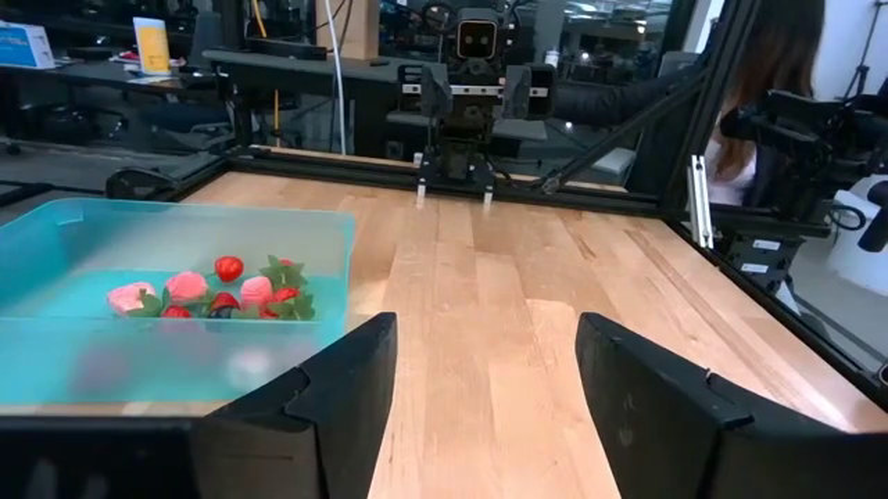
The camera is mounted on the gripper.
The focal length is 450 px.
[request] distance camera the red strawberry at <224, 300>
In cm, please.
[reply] Estimated at 36.7 cm.
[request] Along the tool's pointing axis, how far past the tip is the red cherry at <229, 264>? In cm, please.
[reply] About 30.5 cm.
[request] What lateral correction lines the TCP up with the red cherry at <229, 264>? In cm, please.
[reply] My estimate is 22.2 cm to the left.
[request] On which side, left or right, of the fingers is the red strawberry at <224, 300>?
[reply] My answer: left.
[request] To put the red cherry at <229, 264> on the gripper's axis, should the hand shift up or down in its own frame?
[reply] For pointing at the red cherry at <229, 264>, the required vertical shift in the gripper frame is down.
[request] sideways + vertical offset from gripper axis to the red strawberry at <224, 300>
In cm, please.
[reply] Move 19.5 cm to the left and 10.6 cm down.
